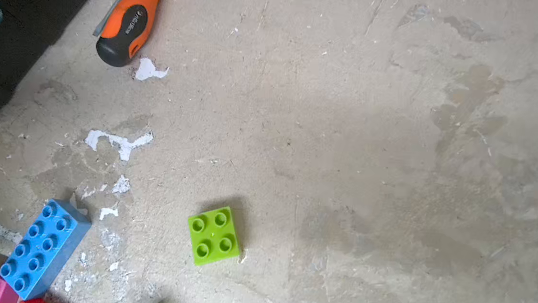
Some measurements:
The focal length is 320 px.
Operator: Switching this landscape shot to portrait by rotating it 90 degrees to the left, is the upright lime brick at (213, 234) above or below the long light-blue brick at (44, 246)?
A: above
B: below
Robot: A: above
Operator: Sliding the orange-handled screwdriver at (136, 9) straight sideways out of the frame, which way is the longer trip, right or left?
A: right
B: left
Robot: A: right
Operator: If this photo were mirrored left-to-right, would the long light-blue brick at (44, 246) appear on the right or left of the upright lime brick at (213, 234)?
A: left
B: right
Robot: B: right
